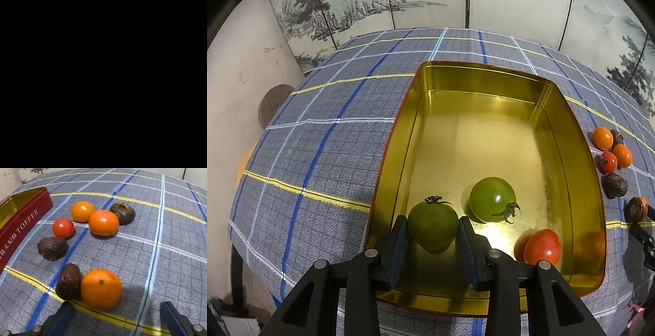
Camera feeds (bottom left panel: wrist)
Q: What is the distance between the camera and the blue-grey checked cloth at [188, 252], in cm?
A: 14.3
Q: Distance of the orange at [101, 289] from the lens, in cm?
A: 9.6
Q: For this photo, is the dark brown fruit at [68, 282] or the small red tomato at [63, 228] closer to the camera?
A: dark brown fruit
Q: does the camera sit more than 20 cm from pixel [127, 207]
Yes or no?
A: No
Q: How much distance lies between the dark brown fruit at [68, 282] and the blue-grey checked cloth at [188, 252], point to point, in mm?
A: 156
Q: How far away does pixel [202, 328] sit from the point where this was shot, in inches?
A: 1.9
